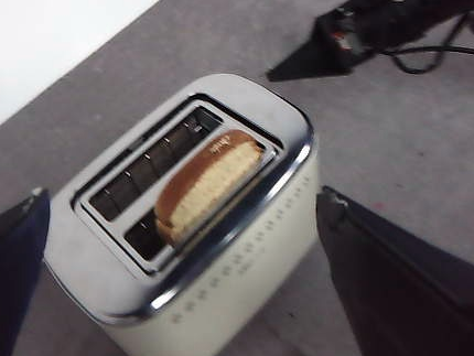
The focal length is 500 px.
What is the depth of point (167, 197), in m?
0.381
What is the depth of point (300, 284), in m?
0.533
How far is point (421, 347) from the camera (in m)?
0.087
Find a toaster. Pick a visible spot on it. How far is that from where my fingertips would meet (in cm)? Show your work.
Where the fingertips would meet: at (184, 205), depth ≈ 13.3 cm
Toaster: at (172, 304), depth ≈ 37.6 cm
Ahead = object depth - fingertip depth = 37.6 - 13.3 = 24.3 cm
Right of the fingertips ≈ -0.9 cm
Down from the fingertips ≈ 12.4 cm
Distance = √(ahead² + right² + down²) = √(24.3² + (-0.9)² + 12.4²) = 27.3 cm
